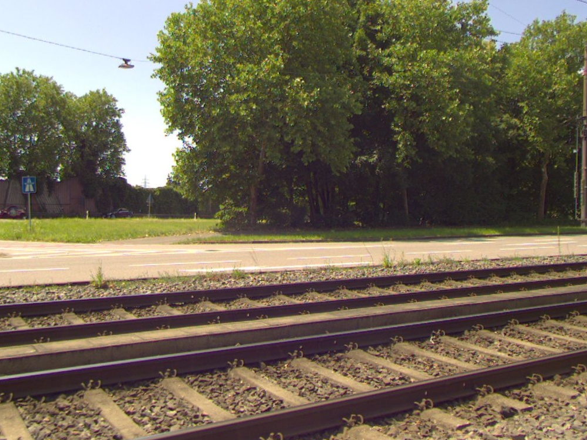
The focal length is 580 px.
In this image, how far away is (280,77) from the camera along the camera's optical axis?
95.9 ft

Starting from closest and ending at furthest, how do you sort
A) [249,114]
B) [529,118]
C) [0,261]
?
[0,261] < [249,114] < [529,118]

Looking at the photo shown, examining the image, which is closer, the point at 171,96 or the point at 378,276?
the point at 378,276

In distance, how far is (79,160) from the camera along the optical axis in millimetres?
72441

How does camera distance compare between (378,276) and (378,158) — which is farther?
(378,158)

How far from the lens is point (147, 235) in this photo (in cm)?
2752

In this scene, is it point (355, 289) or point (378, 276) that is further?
point (378, 276)

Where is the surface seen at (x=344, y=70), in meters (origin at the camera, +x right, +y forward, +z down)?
(2.64, 31.27, -7.64)

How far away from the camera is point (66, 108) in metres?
71.8

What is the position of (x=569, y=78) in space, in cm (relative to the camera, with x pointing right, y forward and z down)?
(1843, 4194, -928)

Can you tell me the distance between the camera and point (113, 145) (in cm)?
7650

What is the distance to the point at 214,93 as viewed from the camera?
101 feet

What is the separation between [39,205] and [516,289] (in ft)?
222

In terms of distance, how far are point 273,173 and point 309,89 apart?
16.5 metres

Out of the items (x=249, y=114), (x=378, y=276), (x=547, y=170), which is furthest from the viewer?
(x=547, y=170)

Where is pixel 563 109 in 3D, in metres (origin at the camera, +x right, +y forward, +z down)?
(21.15, 49.29, -8.52)

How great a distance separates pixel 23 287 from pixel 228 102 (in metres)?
20.5

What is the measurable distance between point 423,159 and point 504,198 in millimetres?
10700

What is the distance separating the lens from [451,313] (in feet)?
26.2

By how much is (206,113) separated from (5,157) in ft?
148

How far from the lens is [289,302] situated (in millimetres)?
7558

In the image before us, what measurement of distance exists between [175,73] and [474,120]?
20.3 meters

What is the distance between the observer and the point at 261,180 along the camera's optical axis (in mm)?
36748
